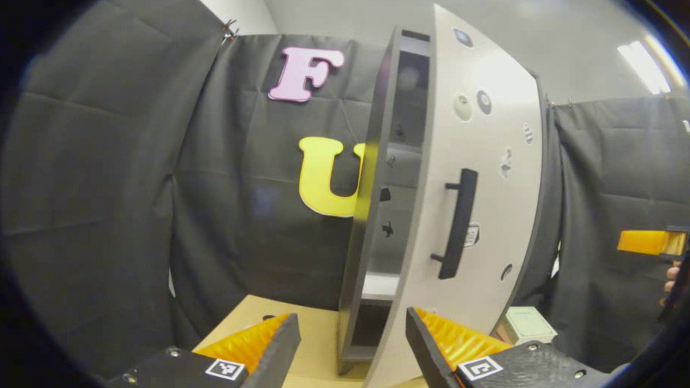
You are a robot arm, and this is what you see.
The surface at (191, 248) and the cabinet near (370, 207): distance?
=> Around 0.825m, point to point.
Determine whether the surface at (305, 330) or the cabinet near (370, 207) is closer to the camera.
=> The cabinet near (370, 207) sits closer.
Give me the range from the camera to the surface at (250, 216).
=> 0.860m.
Tell me the distance between the surface at (250, 216) and the surface at (217, 153).
=> It comes to 0.316m.
